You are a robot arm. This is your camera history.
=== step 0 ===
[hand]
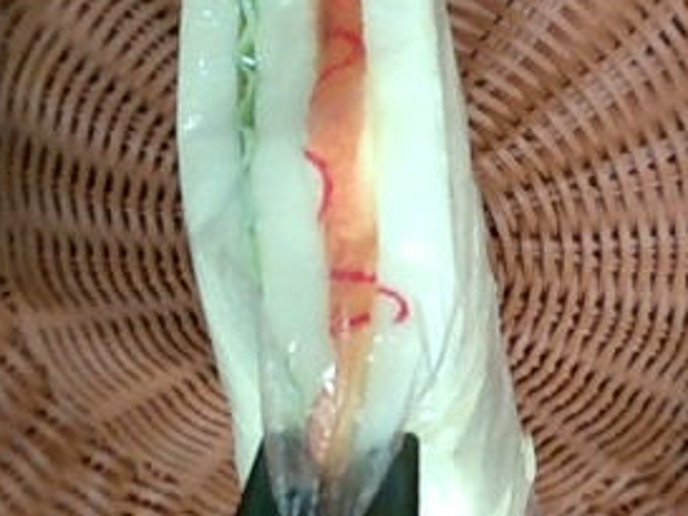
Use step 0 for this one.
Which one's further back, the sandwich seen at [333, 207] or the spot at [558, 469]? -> The spot at [558, 469]
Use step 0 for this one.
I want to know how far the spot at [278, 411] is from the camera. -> 15.9 centimeters
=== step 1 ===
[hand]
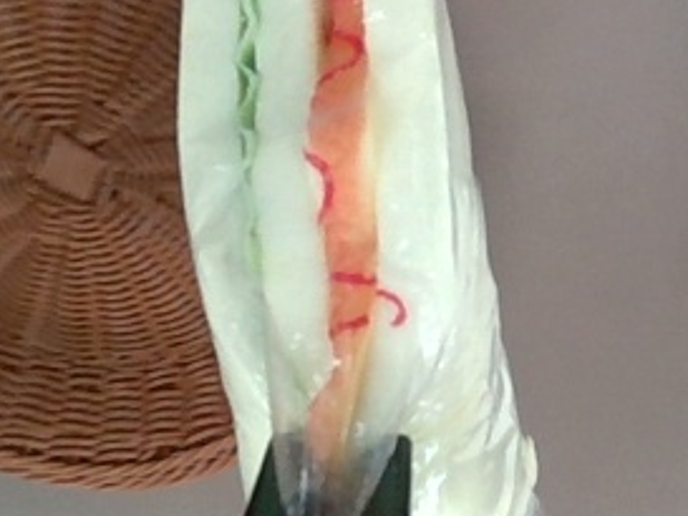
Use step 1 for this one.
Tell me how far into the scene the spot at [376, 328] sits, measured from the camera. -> 15.5 centimeters
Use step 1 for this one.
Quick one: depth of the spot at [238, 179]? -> 17.1 centimeters
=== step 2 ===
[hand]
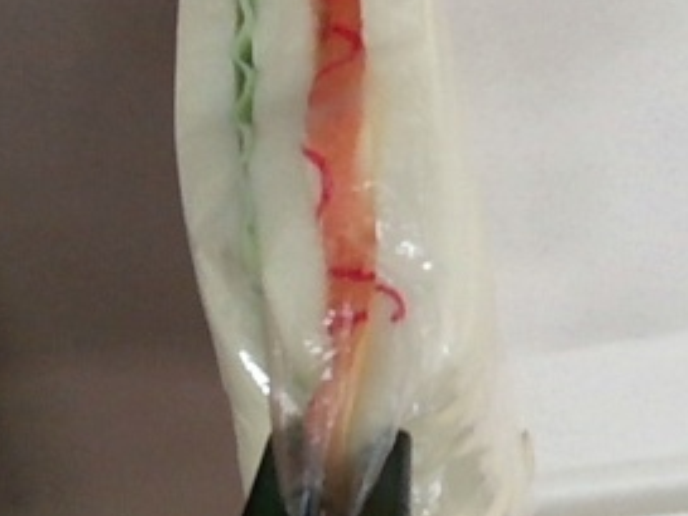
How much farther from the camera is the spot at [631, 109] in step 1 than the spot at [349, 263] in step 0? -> 24.5 centimeters
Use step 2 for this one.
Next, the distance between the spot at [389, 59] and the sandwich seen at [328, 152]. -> 2.0 centimeters
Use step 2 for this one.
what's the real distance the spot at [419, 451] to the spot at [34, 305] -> 19.3 centimeters
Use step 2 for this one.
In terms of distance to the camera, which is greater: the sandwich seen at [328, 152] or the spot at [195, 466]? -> The spot at [195, 466]
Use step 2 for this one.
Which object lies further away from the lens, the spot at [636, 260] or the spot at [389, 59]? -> The spot at [636, 260]
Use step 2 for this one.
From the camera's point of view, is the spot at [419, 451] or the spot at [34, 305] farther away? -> The spot at [34, 305]
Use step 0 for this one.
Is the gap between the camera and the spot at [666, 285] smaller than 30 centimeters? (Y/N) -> Y
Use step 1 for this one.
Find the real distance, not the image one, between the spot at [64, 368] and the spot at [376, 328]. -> 38.2 centimeters
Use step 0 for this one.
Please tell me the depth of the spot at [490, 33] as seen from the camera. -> 23.2 centimeters
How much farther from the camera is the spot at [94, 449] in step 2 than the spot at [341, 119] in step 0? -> 18.3 centimeters
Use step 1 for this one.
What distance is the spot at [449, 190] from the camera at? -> 16.0 centimeters
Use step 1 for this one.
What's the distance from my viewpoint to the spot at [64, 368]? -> 50.7 centimeters
